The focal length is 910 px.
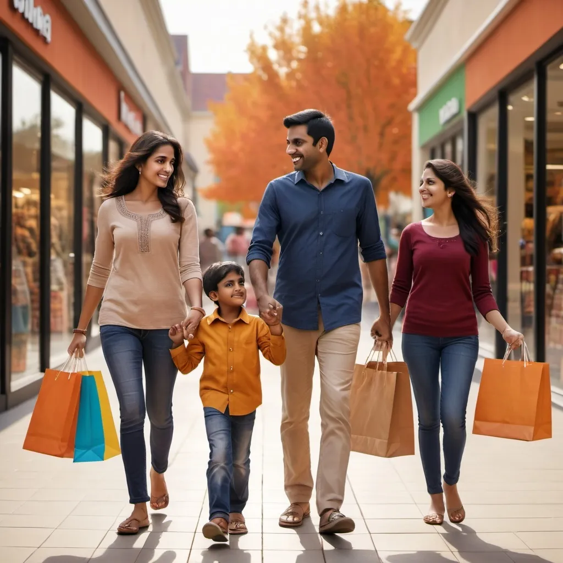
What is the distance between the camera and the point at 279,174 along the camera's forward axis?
31.3 m

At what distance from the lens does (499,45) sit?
10977 mm

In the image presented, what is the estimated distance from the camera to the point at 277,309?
421cm

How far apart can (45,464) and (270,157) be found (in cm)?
2565

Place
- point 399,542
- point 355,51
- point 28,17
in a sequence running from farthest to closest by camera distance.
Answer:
point 355,51 > point 28,17 > point 399,542

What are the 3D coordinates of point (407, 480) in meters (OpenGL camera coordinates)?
(0.78, -1.24, -5.65)

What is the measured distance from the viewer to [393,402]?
4598 mm

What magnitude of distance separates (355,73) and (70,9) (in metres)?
16.4

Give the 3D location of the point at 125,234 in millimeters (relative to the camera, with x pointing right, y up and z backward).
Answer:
(-768, 232, -4469)

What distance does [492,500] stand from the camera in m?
5.12

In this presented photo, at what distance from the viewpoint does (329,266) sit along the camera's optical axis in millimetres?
4578

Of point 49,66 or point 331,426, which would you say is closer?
point 331,426

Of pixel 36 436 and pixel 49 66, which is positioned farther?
pixel 49 66

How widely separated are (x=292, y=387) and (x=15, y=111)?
17.0ft

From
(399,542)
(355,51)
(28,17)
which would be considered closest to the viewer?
(399,542)

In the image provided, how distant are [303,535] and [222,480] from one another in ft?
1.83

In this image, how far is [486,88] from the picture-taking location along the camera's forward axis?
1189 cm

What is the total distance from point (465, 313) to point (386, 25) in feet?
74.1

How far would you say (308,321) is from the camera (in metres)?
4.57

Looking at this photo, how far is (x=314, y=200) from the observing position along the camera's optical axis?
462cm

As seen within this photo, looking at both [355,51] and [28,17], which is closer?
[28,17]

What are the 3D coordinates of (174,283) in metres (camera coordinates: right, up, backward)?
(-0.54, -0.01, -4.53)

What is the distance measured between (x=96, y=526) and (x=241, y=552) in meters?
0.86
